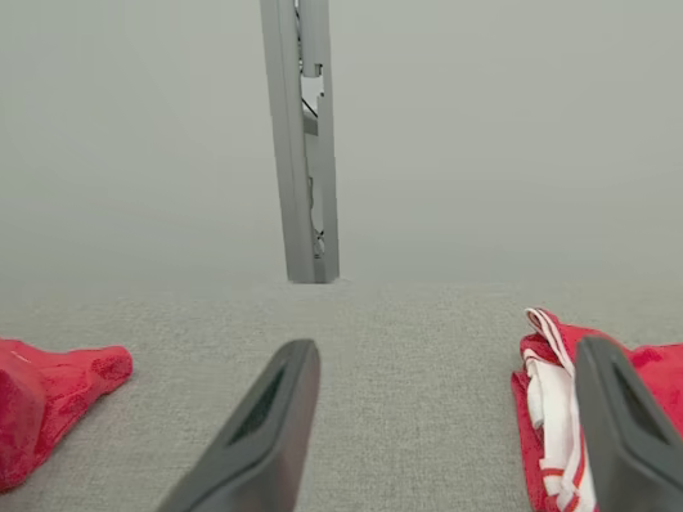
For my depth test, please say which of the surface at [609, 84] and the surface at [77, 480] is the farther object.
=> surface at [609, 84]
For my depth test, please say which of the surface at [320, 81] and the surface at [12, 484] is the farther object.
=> surface at [320, 81]
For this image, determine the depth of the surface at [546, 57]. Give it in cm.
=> 72.5
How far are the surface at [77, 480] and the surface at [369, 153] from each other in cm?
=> 56.2
